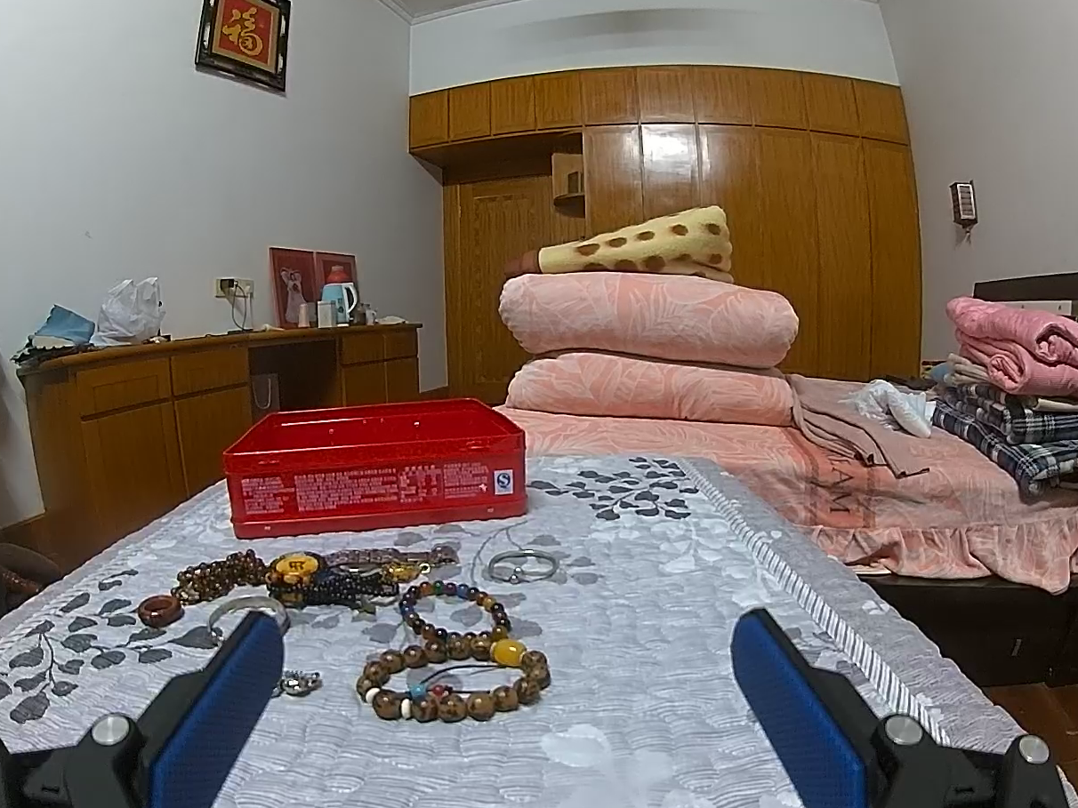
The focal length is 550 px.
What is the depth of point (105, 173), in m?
1.462
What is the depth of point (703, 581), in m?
0.322
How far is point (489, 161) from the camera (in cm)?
380.6
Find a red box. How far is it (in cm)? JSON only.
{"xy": [444, 460], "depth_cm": 42.1}
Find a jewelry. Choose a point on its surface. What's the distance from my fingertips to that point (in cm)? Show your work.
Where the fingertips would meet: at (513, 615), depth ≈ 12.9 cm
Jewelry: at (513, 561), depth ≈ 36.6 cm
Forward = object depth - fingertip depth = 36.6 - 12.9 = 23.7 cm
Right of the fingertips ≈ 0.2 cm
Down from the fingertips ≈ 2.9 cm
Total distance = sqrt(forward^2 + right^2 + down^2) = sqrt(23.7^2 + 0.2^2 + 2.9^2) = 23.9 cm
